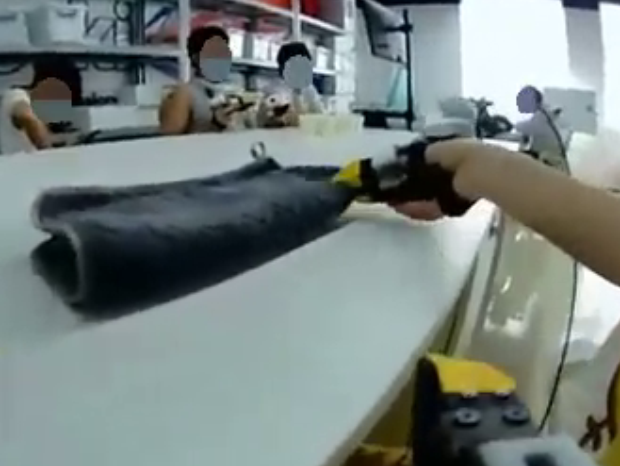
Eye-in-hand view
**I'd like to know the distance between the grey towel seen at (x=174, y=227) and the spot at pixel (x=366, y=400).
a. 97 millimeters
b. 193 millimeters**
b

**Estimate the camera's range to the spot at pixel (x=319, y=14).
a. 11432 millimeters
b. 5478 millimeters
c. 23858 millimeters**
b

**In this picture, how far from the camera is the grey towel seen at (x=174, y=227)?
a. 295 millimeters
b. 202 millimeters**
a

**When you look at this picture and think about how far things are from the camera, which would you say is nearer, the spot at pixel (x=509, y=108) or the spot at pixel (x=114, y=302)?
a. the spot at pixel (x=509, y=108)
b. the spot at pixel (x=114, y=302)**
b

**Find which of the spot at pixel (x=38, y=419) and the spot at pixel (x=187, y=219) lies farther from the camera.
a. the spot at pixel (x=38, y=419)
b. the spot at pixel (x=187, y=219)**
b

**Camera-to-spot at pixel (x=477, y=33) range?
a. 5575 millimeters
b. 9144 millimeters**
a

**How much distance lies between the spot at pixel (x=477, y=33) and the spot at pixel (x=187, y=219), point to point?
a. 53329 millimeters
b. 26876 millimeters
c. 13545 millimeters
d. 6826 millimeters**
d

